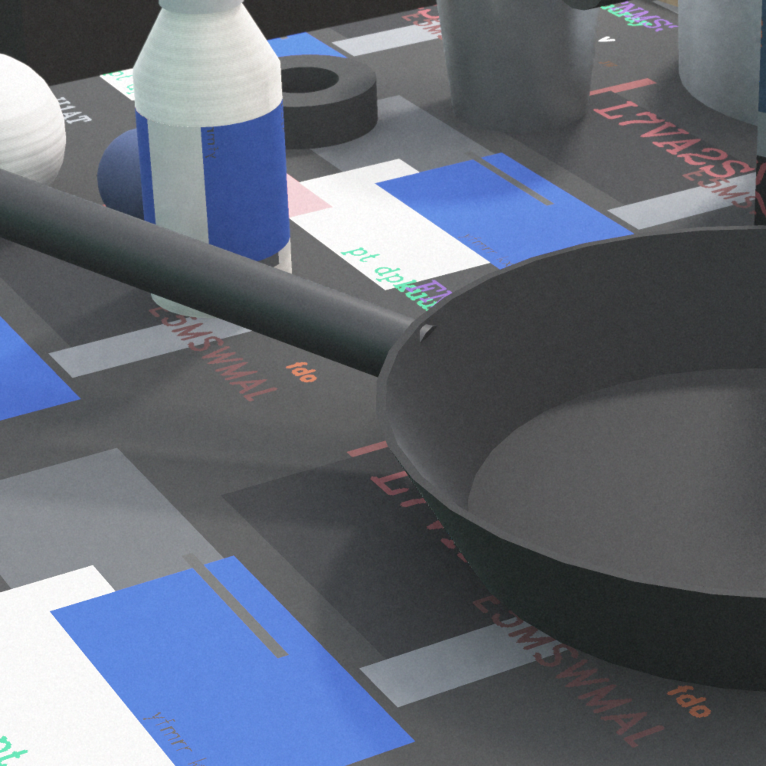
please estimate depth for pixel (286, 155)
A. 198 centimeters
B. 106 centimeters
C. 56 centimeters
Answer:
B. 106 centimeters
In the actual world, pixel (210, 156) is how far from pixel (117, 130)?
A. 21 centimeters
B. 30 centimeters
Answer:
A. 21 centimeters
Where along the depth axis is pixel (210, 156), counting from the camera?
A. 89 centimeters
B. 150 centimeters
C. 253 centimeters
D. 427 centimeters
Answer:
A. 89 centimeters
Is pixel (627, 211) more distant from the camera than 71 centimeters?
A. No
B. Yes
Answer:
B. Yes
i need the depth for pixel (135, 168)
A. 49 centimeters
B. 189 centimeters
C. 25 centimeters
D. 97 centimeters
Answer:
D. 97 centimeters
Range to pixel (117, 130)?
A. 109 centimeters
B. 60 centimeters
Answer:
A. 109 centimeters
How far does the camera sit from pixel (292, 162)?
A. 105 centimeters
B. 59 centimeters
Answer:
A. 105 centimeters
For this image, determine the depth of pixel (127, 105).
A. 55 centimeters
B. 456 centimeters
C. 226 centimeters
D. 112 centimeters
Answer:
D. 112 centimeters
